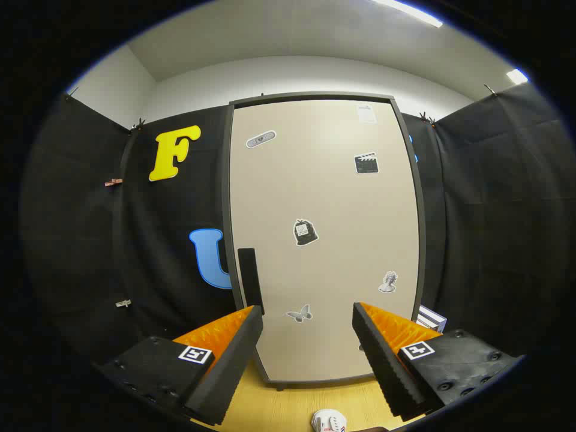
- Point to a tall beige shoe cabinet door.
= 325,240
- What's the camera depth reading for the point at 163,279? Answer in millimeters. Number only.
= 732
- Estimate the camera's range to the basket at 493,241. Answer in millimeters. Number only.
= no basket visible
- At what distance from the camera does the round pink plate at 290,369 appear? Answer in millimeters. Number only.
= not found
